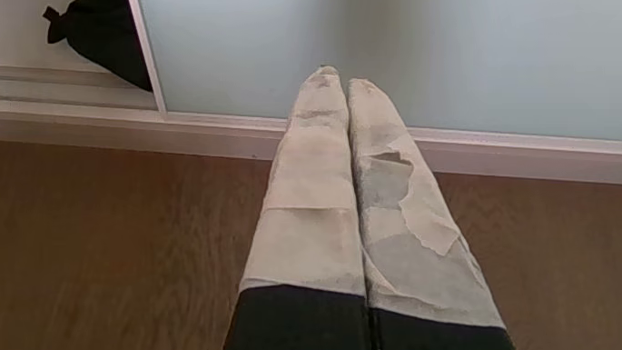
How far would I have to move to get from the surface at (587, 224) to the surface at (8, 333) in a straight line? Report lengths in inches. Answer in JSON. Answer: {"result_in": 33.4}
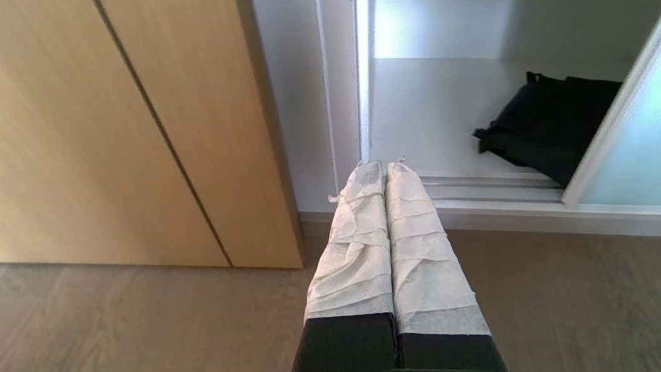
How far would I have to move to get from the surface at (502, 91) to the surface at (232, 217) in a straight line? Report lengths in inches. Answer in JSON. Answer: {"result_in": 32.6}
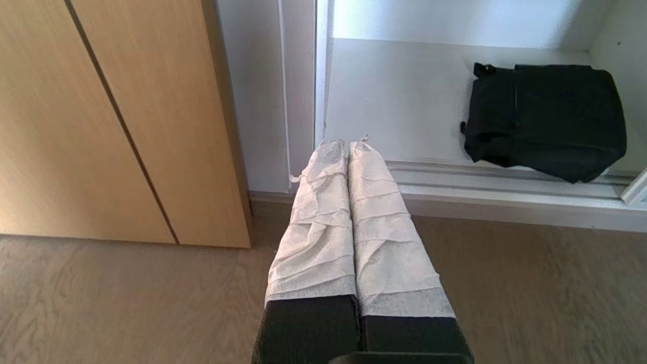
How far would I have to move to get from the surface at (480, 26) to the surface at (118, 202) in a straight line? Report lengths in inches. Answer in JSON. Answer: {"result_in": 42.4}
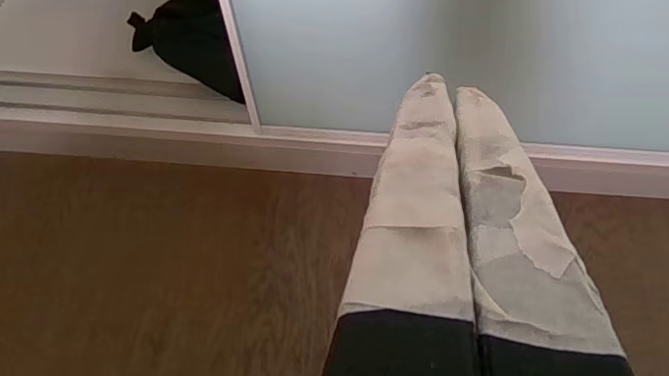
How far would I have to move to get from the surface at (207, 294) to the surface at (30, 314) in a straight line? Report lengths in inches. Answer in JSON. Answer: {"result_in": 8.7}
